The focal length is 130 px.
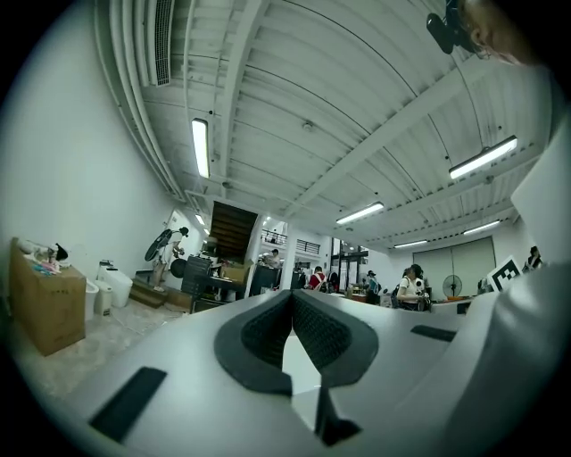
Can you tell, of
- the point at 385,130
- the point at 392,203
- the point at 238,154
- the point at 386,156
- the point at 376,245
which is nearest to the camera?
the point at 385,130

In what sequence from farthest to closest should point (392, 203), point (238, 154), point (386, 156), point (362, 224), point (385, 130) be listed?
point (362, 224) → point (392, 203) → point (238, 154) → point (386, 156) → point (385, 130)

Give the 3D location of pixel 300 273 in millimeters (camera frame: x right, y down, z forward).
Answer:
(374, 1402, 3918)

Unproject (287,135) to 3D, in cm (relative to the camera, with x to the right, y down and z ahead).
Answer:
(-0.1, -120.4, 156.3)

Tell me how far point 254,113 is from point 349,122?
111.5cm

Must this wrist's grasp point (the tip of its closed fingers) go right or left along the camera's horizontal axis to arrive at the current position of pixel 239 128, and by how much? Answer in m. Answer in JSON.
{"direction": "left", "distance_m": 0.657}

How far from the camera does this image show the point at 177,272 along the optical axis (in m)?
2.762

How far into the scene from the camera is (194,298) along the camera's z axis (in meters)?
2.054

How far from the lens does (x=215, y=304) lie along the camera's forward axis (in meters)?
2.190

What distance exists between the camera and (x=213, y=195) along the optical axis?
9.811ft

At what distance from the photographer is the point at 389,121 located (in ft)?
3.393

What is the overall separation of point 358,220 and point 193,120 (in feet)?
12.867

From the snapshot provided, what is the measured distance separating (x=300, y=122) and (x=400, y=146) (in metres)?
1.332

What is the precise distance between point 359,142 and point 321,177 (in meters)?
0.853

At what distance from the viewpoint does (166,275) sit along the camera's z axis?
342.0 cm

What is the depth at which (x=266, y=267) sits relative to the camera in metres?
3.312

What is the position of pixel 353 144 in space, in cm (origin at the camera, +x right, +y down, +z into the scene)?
(86.0, -108.4, 149.2)

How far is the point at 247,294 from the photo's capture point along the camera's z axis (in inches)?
113.26

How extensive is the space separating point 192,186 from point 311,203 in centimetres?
313.3

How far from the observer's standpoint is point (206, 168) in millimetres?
1845

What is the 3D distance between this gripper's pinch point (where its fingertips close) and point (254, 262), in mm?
3275

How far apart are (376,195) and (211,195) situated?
362.8 cm

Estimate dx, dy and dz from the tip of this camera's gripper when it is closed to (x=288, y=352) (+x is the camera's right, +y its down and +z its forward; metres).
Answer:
(-0.001, 0.976, 0.761)

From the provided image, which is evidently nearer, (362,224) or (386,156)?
(386,156)

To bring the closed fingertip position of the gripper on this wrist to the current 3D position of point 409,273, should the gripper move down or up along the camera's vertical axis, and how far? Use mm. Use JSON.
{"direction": "down", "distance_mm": 666}

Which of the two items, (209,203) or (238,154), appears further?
(209,203)

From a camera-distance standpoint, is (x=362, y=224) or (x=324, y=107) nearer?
(x=324, y=107)
